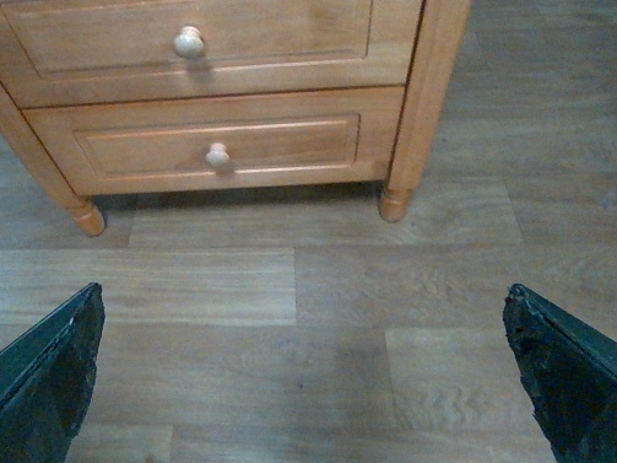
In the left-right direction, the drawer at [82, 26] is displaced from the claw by 14.9 centimeters to the left.
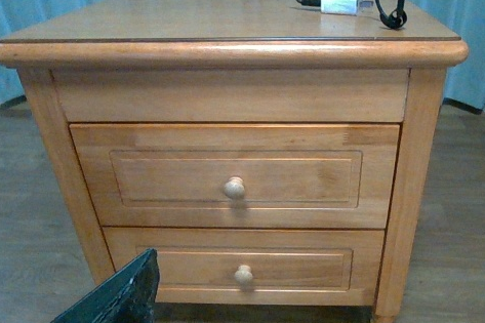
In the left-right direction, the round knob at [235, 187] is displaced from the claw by 6.7 centimeters to the left.
